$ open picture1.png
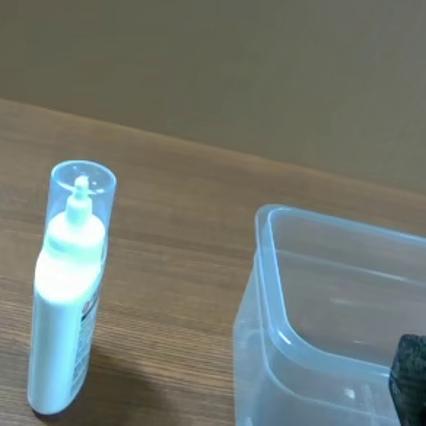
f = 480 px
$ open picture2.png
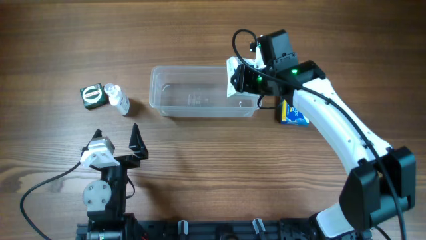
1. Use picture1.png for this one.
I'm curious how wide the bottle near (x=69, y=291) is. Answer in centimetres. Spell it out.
three centimetres
